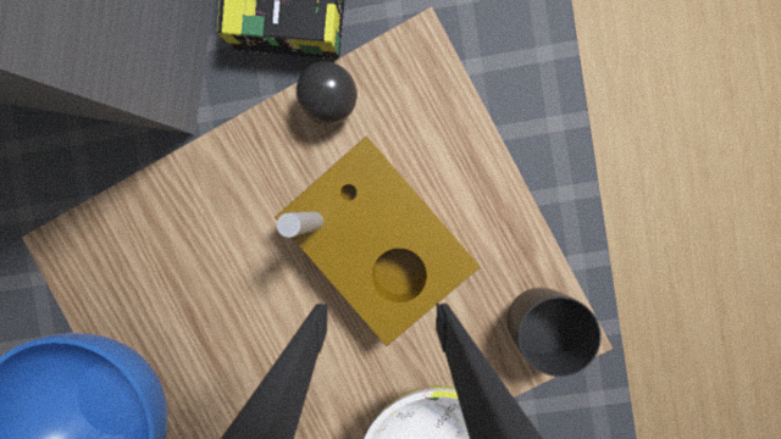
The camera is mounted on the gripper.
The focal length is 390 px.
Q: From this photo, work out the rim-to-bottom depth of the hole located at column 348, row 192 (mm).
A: 12
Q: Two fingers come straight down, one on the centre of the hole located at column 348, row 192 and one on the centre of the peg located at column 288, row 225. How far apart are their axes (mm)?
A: 29
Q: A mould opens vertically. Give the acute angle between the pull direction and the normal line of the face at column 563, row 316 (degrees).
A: 0
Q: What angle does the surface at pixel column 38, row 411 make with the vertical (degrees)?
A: 43
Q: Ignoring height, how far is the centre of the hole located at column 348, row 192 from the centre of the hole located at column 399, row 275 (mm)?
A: 61
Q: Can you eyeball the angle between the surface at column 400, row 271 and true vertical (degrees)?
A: 90
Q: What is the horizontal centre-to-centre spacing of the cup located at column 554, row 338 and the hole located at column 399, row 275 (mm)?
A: 105
